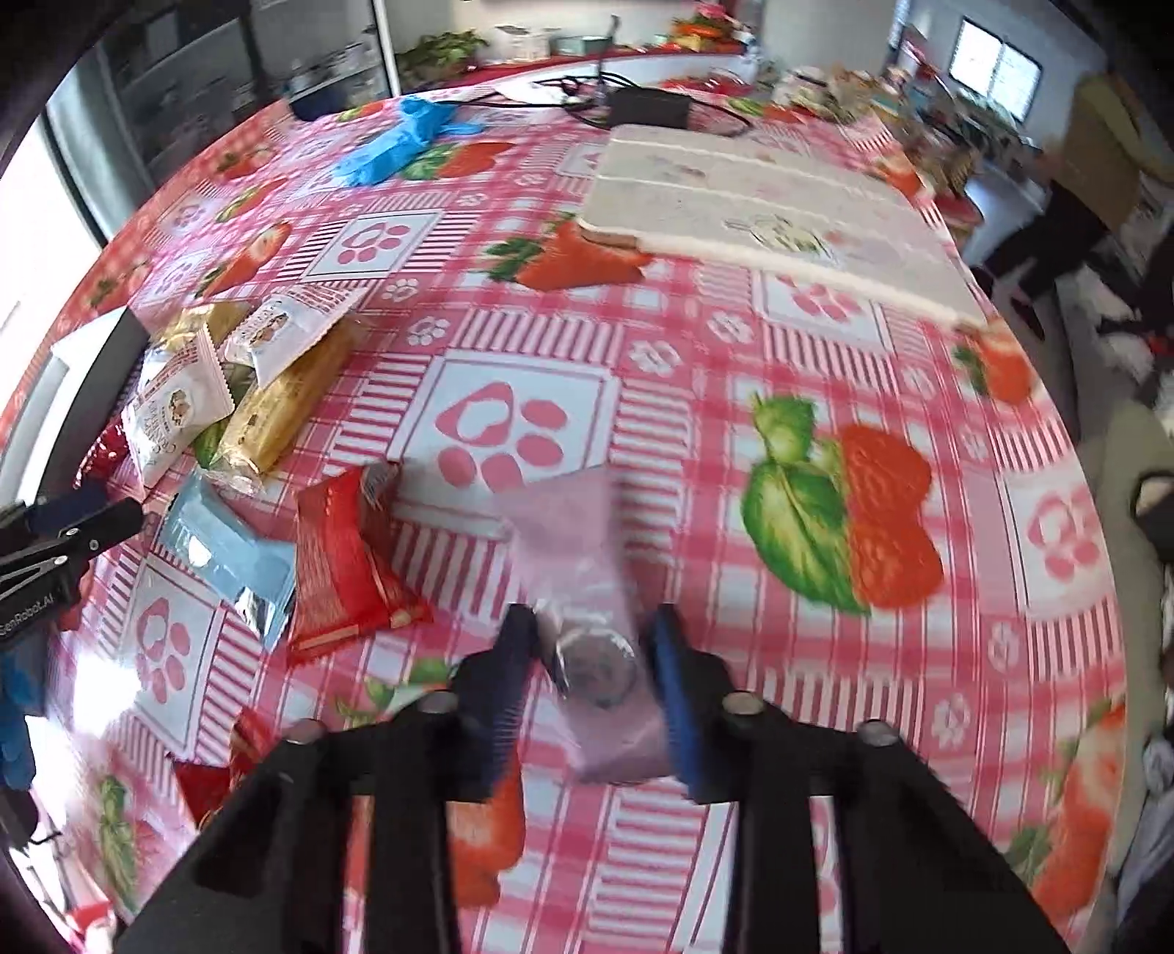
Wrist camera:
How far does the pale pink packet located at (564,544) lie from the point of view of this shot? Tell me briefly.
Somewhere near 12.4 centimetres.

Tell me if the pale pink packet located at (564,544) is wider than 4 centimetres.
no

